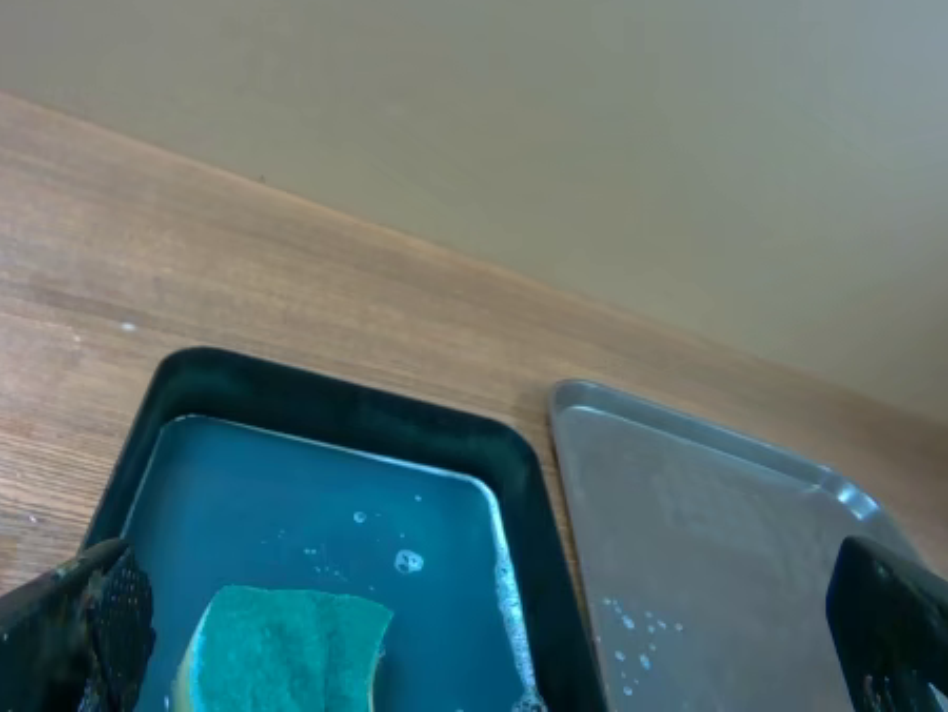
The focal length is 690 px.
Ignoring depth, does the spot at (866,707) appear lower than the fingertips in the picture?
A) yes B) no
A
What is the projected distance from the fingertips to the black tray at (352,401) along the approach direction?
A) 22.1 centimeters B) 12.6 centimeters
A
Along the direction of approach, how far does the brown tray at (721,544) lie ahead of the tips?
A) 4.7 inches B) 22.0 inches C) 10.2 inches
C
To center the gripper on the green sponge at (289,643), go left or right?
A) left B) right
A
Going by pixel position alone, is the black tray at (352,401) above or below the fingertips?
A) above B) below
A
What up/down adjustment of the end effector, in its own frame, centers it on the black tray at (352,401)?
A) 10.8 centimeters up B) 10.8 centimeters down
B
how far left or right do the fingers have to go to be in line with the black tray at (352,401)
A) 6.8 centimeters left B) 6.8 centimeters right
A
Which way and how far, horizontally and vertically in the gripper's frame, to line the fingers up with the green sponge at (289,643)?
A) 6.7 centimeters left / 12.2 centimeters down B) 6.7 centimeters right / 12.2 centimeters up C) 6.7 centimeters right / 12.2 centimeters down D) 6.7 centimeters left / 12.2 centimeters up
A
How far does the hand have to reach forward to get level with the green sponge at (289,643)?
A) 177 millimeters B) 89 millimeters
B
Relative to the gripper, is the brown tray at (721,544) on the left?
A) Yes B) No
B
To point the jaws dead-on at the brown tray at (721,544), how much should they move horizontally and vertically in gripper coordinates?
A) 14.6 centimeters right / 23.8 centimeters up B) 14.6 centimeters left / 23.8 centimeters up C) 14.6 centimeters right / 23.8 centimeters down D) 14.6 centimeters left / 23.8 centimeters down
C
